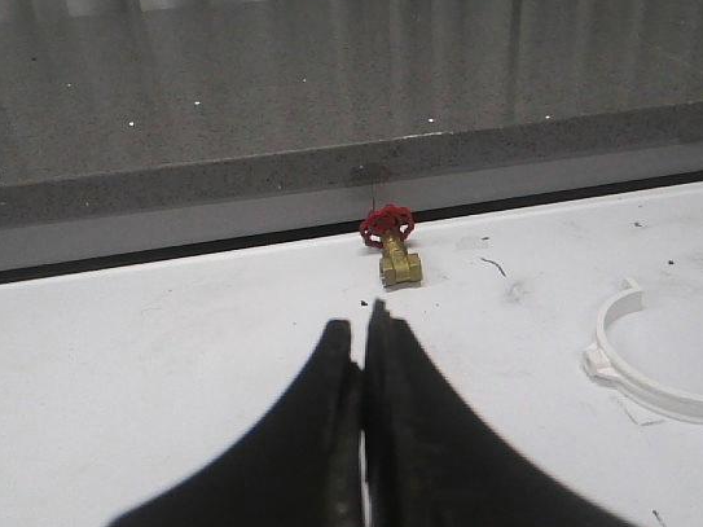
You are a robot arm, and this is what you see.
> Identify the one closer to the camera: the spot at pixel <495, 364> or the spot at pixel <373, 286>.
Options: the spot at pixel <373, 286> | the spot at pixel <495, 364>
the spot at pixel <495, 364>
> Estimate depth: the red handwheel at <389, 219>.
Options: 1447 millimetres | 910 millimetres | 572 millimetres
572 millimetres
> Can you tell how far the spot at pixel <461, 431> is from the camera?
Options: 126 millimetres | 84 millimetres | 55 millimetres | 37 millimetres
84 millimetres
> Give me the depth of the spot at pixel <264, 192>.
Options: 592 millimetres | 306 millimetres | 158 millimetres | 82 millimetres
592 millimetres
